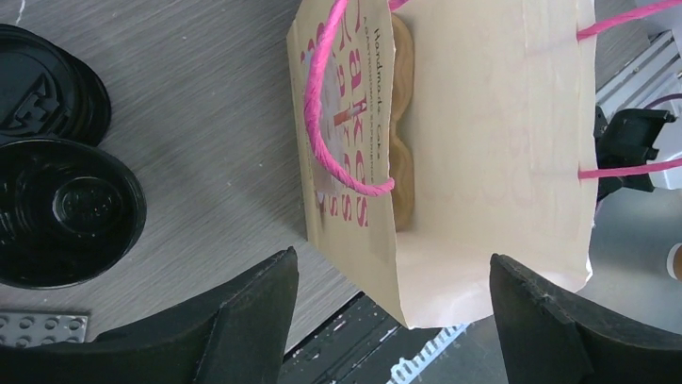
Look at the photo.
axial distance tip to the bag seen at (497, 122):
15.3 centimetres
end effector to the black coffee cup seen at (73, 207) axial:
12.1 centimetres
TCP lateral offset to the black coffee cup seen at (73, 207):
25.0 centimetres left
